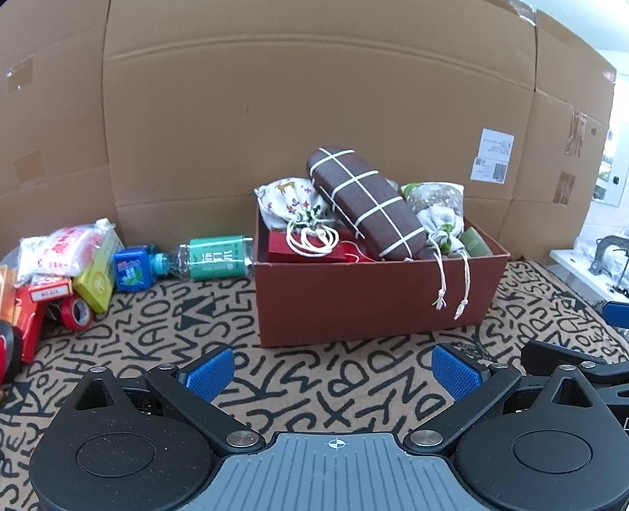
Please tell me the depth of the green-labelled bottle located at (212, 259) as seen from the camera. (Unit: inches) 16.3 in
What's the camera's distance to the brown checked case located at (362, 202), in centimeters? 30.2 cm
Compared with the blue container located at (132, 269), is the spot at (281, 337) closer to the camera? yep
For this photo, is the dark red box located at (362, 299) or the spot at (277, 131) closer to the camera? the dark red box located at (362, 299)
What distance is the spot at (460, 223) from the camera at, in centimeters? 32.6 cm
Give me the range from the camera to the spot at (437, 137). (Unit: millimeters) 422 mm
